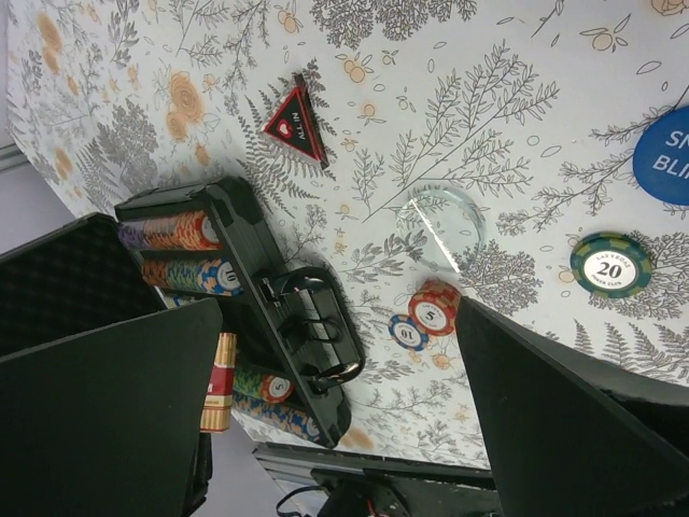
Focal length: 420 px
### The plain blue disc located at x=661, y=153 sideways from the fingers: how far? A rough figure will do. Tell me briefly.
Just about 0.16 m right.

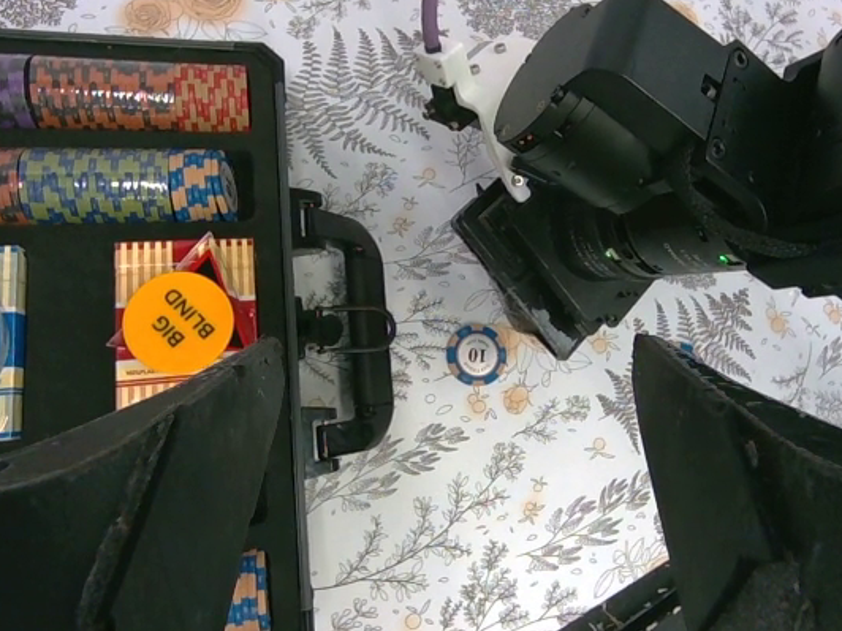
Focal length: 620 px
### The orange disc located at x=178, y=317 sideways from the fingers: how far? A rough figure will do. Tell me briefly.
Just about 0.13 m left.

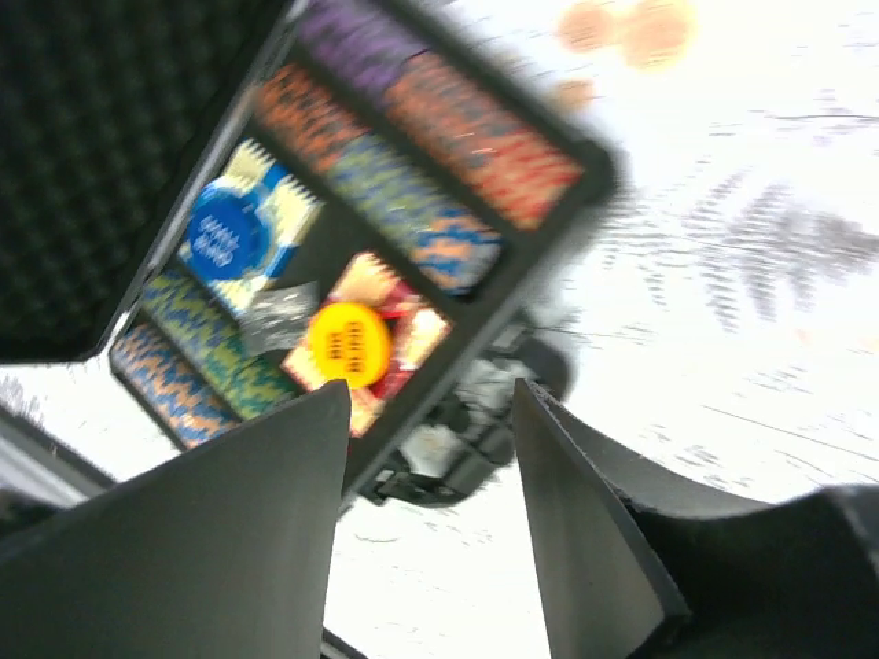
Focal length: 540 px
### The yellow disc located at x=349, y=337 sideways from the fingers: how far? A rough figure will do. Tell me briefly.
Just about 0.04 m left.

